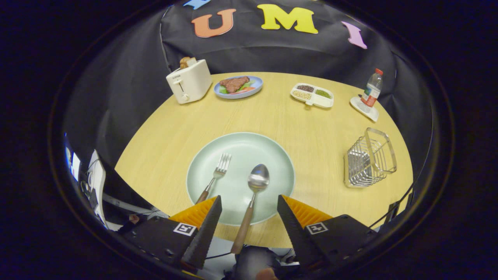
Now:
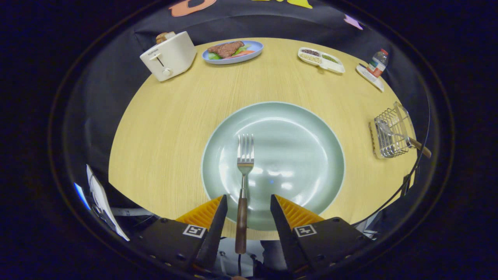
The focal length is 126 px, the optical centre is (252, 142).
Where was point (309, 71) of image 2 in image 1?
[296, 108]
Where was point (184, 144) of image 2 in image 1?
[185, 155]
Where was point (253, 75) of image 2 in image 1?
[247, 111]
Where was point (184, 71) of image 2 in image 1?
[199, 100]
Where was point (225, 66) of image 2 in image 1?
[228, 101]
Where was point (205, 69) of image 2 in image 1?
[214, 100]
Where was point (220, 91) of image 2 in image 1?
[219, 122]
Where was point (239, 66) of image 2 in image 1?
[239, 101]
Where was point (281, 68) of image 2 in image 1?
[272, 105]
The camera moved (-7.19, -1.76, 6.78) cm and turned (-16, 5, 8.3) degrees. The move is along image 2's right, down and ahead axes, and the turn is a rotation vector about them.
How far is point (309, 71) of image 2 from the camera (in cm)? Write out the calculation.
Match in image 1: (296, 108)
Lens distortion: too large to triangulate
Depth by eye ~ 26.2 cm
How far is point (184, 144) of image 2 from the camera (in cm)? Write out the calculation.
Match in image 1: (185, 155)
Lens distortion: too large to triangulate
Depth by eye ~ 20.1 cm
